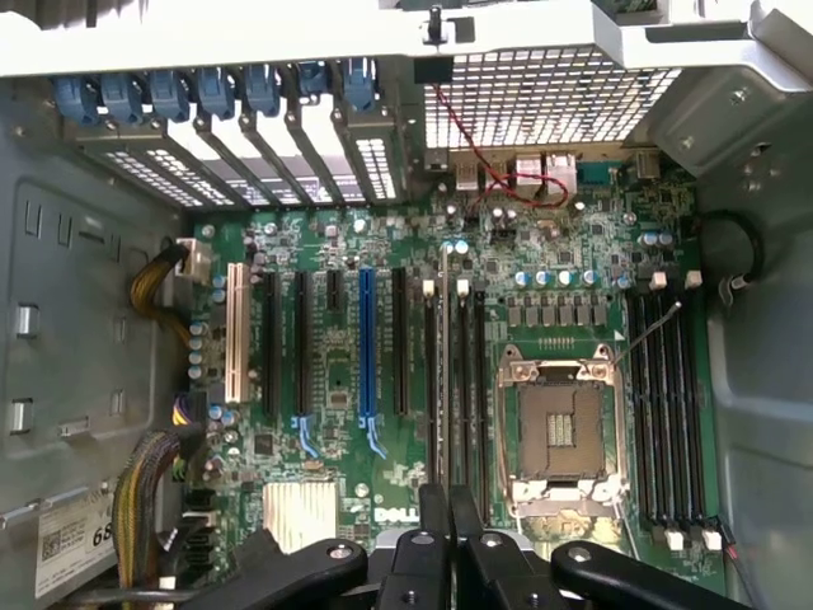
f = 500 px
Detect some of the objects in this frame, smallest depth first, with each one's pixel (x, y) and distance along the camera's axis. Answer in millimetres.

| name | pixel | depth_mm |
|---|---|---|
| black yellow cable bundle | [136, 543] | 232 |
| black cable | [755, 238] | 254 |
| black yellow cable bundle | [145, 286] | 256 |
| black cable | [169, 561] | 268 |
| red wire | [499, 179] | 285 |
| green motherboard | [363, 320] | 307 |

